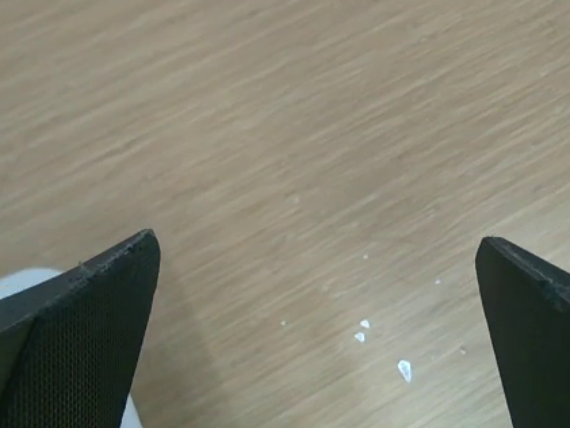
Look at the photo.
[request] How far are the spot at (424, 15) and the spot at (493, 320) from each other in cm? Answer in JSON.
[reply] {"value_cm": 38.9}
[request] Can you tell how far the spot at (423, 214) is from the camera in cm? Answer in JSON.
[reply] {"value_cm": 42.1}
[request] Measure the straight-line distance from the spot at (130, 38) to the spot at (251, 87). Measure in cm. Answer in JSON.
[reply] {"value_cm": 11.7}
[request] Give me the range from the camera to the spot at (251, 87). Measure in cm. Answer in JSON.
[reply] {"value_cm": 45.4}
